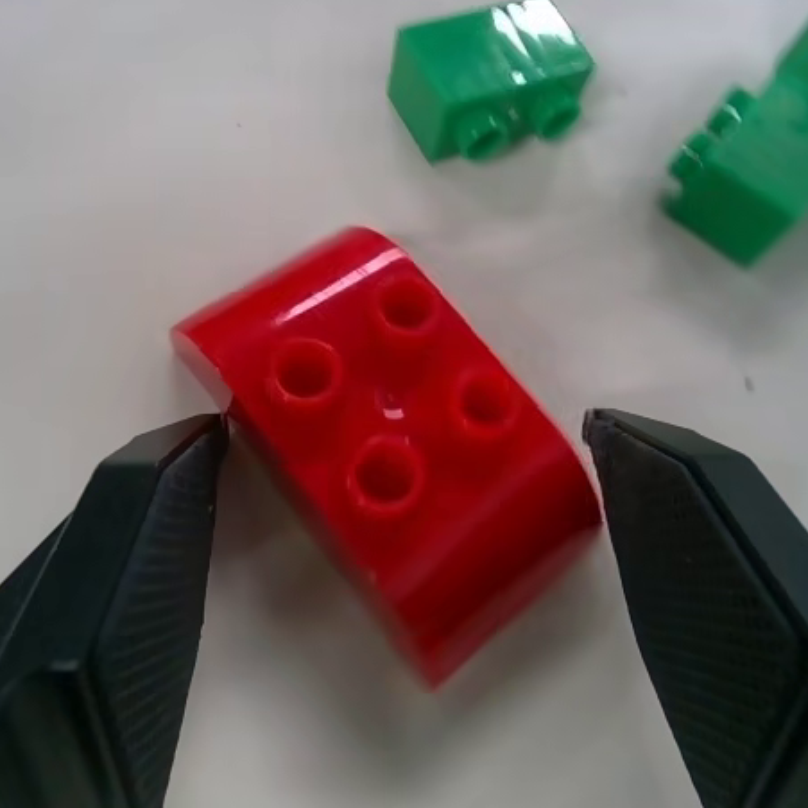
The span of the small green studded brick at <486, 77> along its longest direction is 3.7 centimetres.
A gripper closing on the small green studded brick at <486, 77> needs an opening of about 2.5 centimetres.
